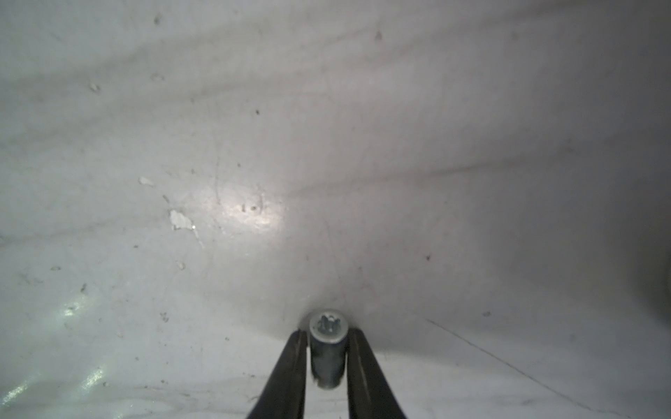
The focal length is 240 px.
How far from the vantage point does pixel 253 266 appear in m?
0.086

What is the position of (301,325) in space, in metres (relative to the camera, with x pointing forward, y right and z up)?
(0.094, -0.011, -0.044)

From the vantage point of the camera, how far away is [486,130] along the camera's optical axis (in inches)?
2.46

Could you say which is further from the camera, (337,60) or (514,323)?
(514,323)

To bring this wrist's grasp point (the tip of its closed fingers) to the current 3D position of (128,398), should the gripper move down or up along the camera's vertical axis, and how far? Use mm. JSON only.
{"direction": "down", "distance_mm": 44}

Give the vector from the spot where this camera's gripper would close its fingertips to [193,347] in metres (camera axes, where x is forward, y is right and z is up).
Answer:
(0.010, -0.061, -0.007)

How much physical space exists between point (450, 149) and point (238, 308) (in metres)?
0.092

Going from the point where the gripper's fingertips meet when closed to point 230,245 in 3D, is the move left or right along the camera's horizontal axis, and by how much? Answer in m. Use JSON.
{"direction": "left", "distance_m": 0.035}

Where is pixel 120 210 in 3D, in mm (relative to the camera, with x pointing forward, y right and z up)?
(83, -73, 0)

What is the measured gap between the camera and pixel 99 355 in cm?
11.5

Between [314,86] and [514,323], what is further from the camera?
[514,323]

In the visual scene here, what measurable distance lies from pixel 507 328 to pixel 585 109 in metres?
0.069

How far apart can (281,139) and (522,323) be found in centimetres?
10.2

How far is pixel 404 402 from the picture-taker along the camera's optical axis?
0.344 ft

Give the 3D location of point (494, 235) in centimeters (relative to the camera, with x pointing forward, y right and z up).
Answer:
(7.3, 5.2, -0.7)

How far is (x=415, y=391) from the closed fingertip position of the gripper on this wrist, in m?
0.044

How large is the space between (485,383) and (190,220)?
0.129m

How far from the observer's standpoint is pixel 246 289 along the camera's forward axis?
90 mm

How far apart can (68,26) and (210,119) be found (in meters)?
0.042

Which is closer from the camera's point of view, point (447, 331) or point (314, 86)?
point (314, 86)

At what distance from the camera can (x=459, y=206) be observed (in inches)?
2.79

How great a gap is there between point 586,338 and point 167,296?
158 mm

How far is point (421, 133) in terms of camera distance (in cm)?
6.4

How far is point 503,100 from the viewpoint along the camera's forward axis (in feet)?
0.196

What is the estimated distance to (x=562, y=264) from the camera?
0.243 feet
